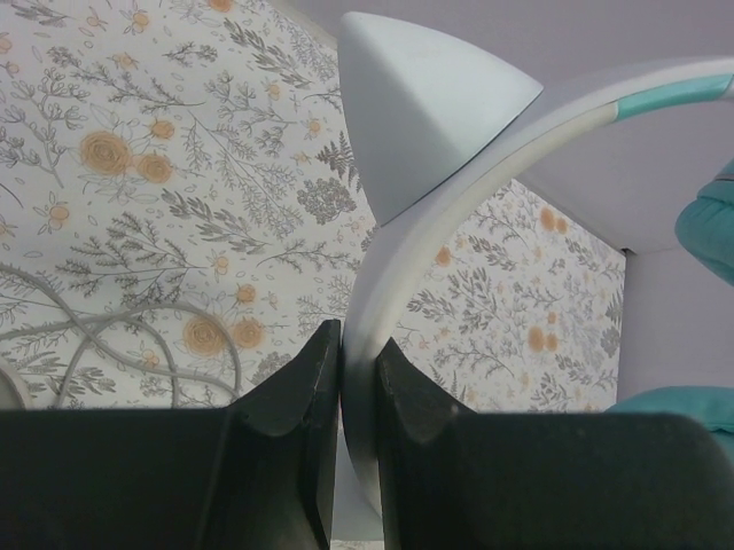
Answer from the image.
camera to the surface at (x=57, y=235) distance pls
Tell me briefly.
The depth of the surface at (x=57, y=235) is 14.3 inches.
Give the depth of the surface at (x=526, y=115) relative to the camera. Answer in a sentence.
From the lens, the surface at (x=526, y=115) is about 3.8 inches away.
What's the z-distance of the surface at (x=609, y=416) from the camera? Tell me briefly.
The surface at (x=609, y=416) is at a depth of 1.3 inches.
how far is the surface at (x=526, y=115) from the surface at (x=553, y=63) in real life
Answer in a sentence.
Between the surface at (x=553, y=63) and the surface at (x=526, y=115), the distance is 20.7 inches.
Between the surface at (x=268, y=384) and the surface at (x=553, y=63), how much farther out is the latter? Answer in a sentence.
Behind the surface at (x=268, y=384), at a greater camera distance, sits the surface at (x=553, y=63), by 17.3 inches.
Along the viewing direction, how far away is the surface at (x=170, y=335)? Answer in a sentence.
Seen from the camera, the surface at (x=170, y=335) lies at a depth of 15.9 inches.
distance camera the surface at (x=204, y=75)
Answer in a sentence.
The camera sees the surface at (x=204, y=75) at a depth of 17.7 inches.
